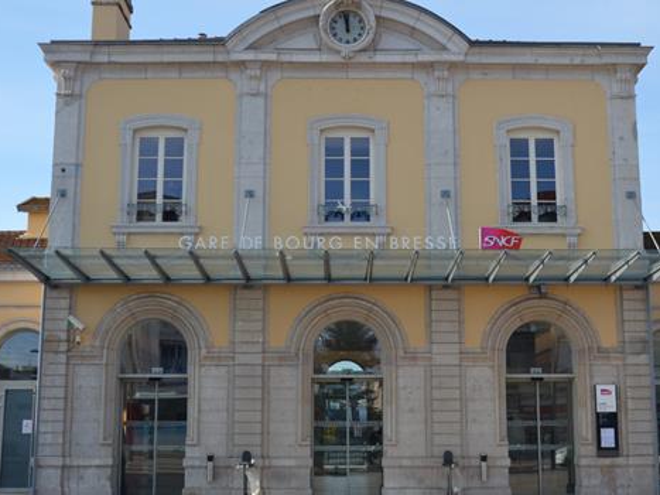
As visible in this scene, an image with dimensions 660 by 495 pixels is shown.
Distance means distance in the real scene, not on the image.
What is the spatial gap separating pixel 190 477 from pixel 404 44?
26.0 ft

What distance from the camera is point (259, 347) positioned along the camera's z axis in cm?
1562

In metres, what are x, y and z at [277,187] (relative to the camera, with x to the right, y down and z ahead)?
(-0.86, -0.99, 16.07)

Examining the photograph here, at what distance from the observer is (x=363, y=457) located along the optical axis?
15.6 m

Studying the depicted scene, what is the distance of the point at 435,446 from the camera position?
15322 millimetres

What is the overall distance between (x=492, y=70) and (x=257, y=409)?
22.5 ft

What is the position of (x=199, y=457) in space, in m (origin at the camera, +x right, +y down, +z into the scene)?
(-2.04, 3.29, 15.36)

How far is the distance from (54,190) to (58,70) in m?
2.06

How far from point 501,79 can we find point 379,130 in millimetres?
2268

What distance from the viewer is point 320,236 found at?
1584 cm

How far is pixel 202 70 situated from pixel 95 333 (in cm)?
471

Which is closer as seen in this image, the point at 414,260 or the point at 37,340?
the point at 414,260

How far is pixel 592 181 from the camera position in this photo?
1611 cm

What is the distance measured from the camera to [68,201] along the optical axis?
16056 millimetres

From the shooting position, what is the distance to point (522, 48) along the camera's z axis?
16.3 meters

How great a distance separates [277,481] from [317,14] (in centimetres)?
766

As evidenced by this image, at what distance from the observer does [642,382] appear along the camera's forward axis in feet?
51.2

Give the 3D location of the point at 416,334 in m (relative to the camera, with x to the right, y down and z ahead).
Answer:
(1.39, 1.40, 15.67)

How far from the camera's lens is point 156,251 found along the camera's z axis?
14663 millimetres
